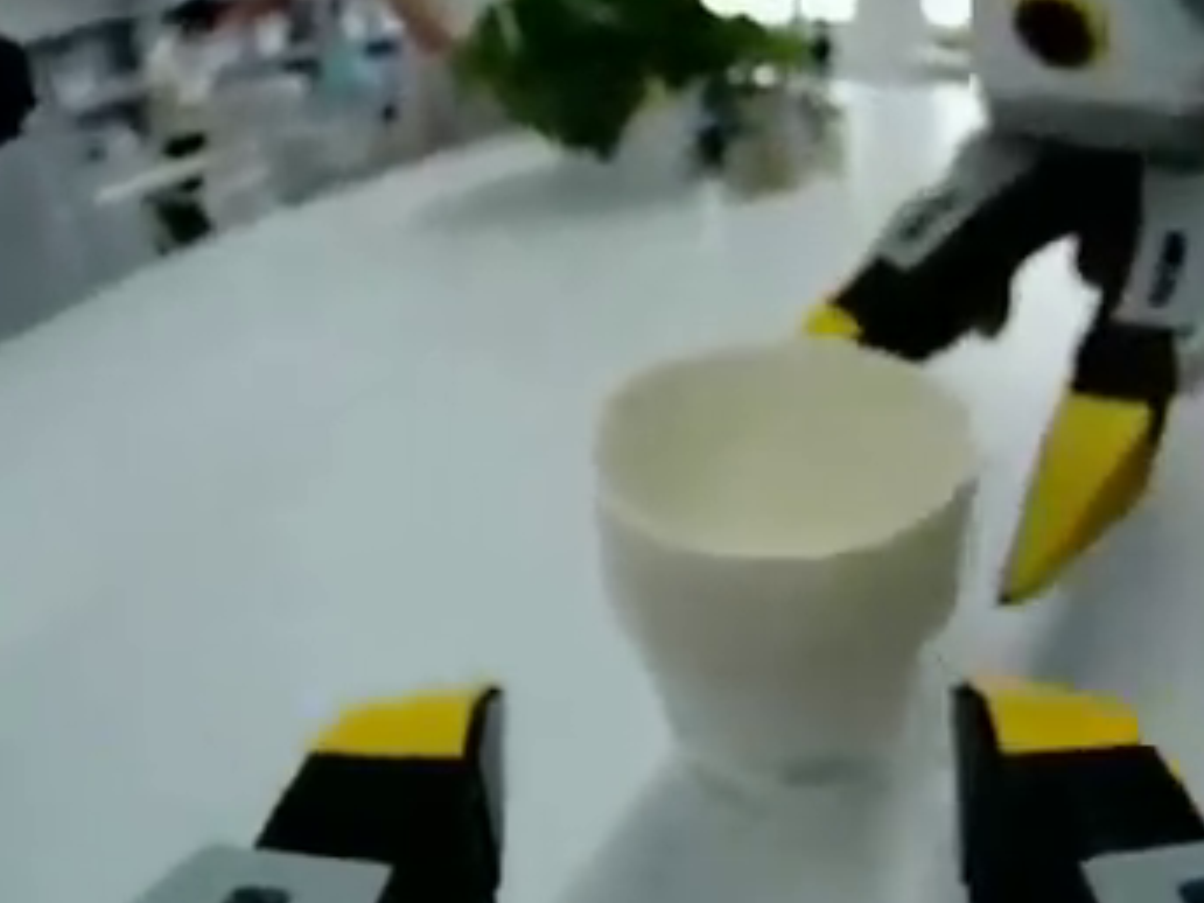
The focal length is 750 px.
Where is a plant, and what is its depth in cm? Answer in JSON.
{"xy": [589, 36], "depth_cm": 66.1}
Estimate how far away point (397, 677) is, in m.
0.225
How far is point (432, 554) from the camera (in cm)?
28.6
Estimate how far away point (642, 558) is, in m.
0.126
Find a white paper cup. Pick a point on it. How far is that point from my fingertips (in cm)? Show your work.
Where the fingertips would meet: pixel (696, 662), depth ≈ 12.4 cm
White paper cup: pixel (785, 477), depth ≈ 13.4 cm
Forward = object depth - fingertip depth = 13.4 - 12.4 = 1.0 cm
Right of the fingertips ≈ 1.6 cm
Down from the fingertips ≈ -3.2 cm
Total distance = √(forward² + right² + down²) = √(1.0² + 1.6² + (-3.2)²) = 3.7 cm
